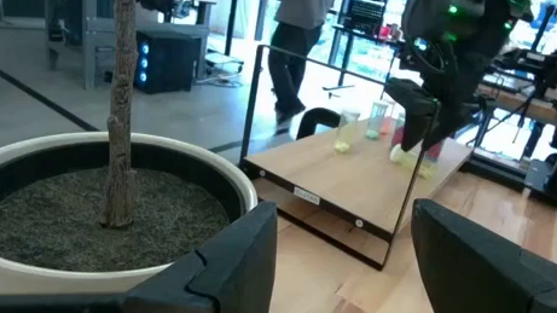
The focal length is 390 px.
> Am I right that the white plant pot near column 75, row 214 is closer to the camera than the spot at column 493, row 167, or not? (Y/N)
Y
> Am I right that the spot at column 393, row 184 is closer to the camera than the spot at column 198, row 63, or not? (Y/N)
Y
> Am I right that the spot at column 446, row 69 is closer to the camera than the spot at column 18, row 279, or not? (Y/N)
N
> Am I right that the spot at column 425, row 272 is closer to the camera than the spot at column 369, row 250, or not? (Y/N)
Y
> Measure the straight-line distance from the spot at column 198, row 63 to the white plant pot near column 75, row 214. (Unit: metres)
3.521
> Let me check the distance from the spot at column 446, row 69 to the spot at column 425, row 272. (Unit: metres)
0.398
